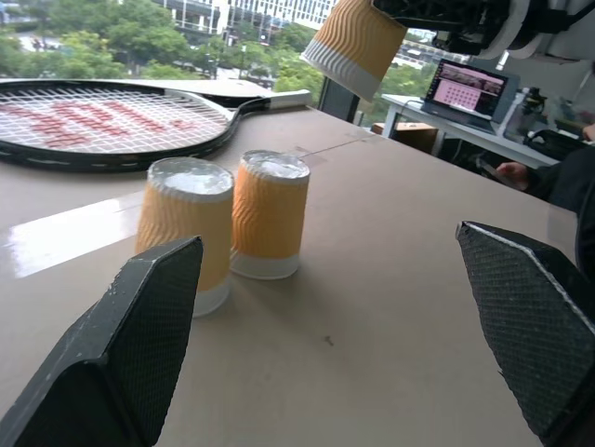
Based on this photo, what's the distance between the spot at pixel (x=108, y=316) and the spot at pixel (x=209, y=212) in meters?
Around 0.143 metres.

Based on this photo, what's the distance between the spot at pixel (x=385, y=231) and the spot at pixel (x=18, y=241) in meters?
Around 0.324 metres.

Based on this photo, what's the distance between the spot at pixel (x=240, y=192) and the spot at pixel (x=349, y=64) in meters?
Around 0.119 metres.

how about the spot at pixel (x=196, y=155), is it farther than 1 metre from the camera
No

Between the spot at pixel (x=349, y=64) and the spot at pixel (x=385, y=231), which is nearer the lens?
The spot at pixel (x=349, y=64) is nearer the lens.

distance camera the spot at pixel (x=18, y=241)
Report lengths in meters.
It's about 0.253 metres away.

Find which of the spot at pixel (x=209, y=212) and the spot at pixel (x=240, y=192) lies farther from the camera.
My answer is the spot at pixel (x=240, y=192).

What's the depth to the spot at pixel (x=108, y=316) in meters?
About 0.063 metres from the camera.

